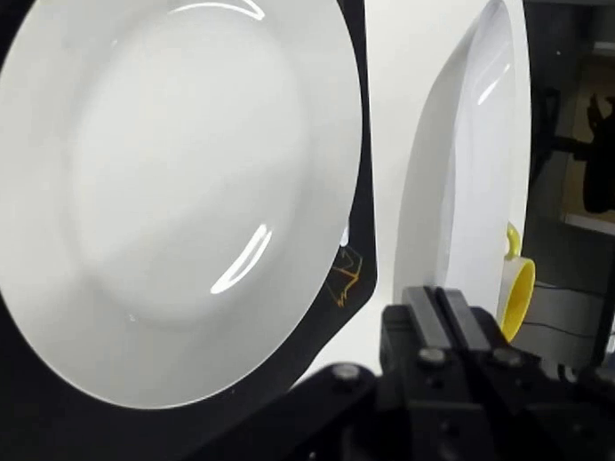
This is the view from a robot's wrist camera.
Hey, which is nearer the camera, the spot at [39, 374] or the spot at [249, 406]? Use a full sentence.
Answer: For the spot at [39, 374] versus the spot at [249, 406], closer to the camera is the spot at [39, 374].
The spot at [303, 77] is how far from the camera? Use a full sentence.
Answer: The distance between the camera and the spot at [303, 77] comes out to 35.1 centimetres.
What is the depth value of the spot at [539, 75]? Use a full sentence.
Answer: The range from the camera to the spot at [539, 75] is 294.2 centimetres.
What distance is the spot at [343, 262] from the camera at? Use a full sentence.
Answer: In this image, the depth of the spot at [343, 262] is roughly 46.7 centimetres.
How far does the spot at [140, 16] lie from the point of view of this shot? Use a full sentence.
Answer: From where the picture was taken, the spot at [140, 16] is about 26.2 centimetres away.
Camera distance of the spot at [299, 153]? Use a full sentence.
Answer: The spot at [299, 153] is at a depth of 37.0 centimetres.
Could you tell me how far apart the spot at [299, 153] and the spot at [39, 374] really are? Use a full sentence.
Answer: Going straight from the spot at [299, 153] to the spot at [39, 374] covers 18.8 centimetres.
